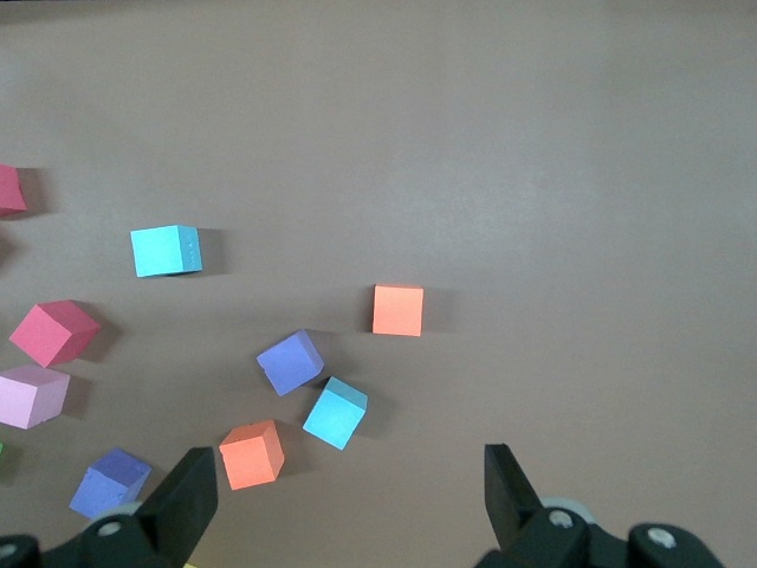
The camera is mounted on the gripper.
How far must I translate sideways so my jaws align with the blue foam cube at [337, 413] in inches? Left 1.6 inches.
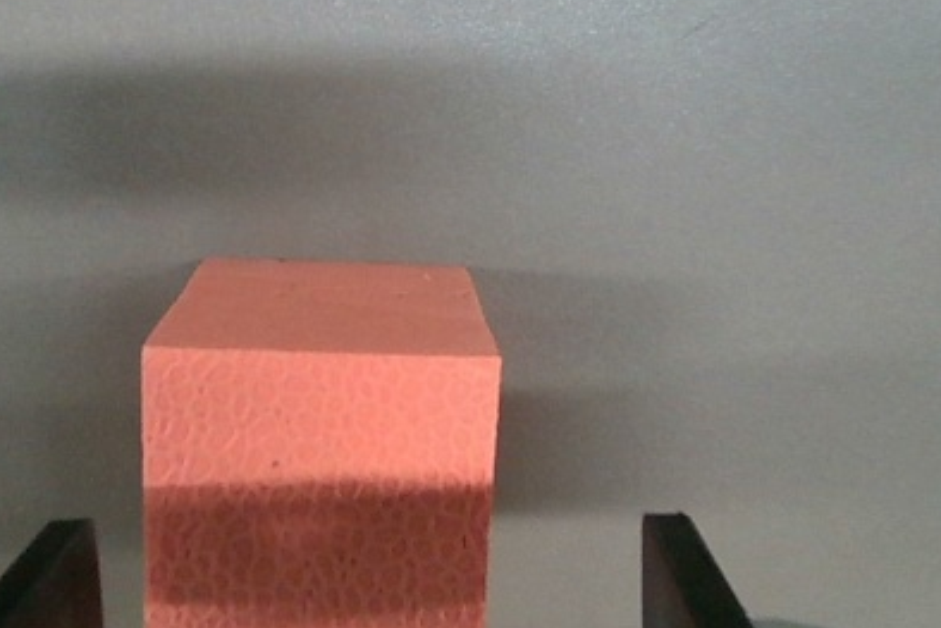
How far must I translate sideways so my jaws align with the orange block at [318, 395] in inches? Left 0.3 inches.
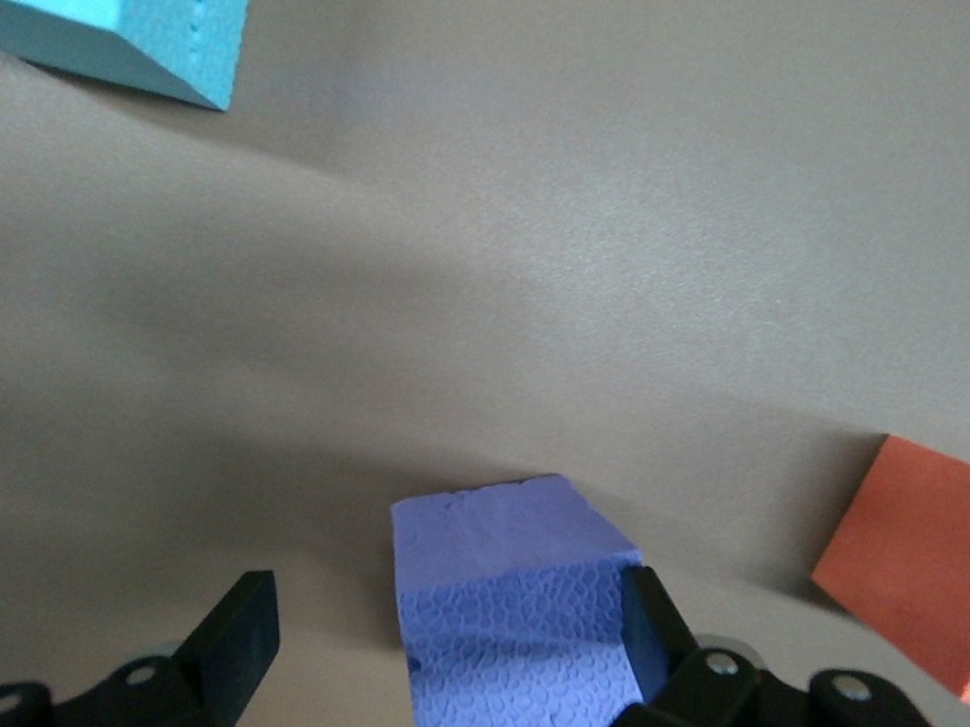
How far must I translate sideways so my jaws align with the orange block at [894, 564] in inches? Right 5.5 inches.
